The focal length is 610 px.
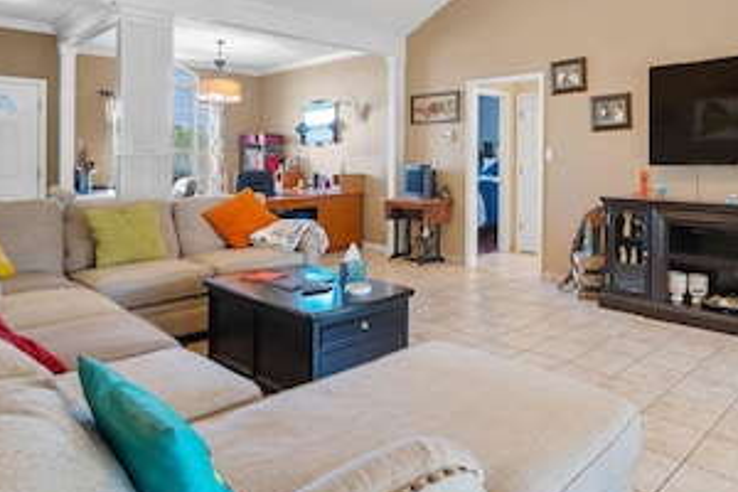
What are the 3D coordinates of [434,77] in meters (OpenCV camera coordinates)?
(0.70, -1.75, 6.10)

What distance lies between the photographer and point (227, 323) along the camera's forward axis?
3293 mm

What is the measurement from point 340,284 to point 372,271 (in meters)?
3.05

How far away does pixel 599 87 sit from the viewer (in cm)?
454

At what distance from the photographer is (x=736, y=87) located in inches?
140

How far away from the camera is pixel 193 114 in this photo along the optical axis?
847cm

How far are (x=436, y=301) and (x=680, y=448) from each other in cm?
259

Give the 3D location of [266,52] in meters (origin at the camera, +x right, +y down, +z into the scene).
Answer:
(-1.18, -2.41, 7.60)

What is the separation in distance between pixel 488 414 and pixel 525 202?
17.9 ft

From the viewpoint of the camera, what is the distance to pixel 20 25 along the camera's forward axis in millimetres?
6364

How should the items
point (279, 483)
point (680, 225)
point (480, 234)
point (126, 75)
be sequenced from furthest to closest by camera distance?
point (480, 234), point (126, 75), point (680, 225), point (279, 483)

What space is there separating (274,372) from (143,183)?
2619 millimetres

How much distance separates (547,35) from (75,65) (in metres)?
4.91

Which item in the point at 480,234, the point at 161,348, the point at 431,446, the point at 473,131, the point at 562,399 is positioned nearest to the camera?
the point at 431,446

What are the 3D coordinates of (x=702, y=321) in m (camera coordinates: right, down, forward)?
(2.13, 0.48, 3.67)

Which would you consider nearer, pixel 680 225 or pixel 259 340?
pixel 259 340

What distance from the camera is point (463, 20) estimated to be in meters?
5.67

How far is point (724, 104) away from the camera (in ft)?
11.9

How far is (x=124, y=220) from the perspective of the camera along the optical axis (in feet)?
13.7

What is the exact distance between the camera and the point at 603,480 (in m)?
1.50

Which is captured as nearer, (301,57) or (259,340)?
(259,340)

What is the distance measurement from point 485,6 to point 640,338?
342 centimetres

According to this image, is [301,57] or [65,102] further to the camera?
[301,57]
